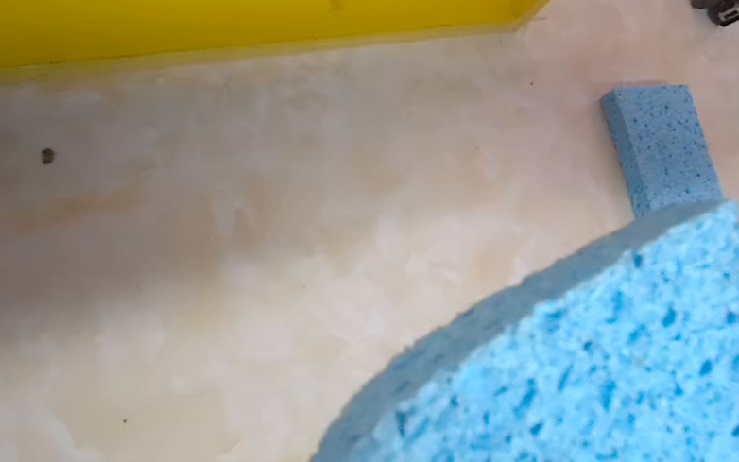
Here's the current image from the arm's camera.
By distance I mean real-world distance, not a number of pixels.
need distance pixel 378,431 to pixel 633,442
Roughly is fine. Write numbers in words. -> five centimetres
pixel 342,205 or pixel 378,431 nearer to camera -> pixel 378,431
From the camera's point of view, which is nearer: pixel 250,388 or pixel 447,406? -> pixel 447,406
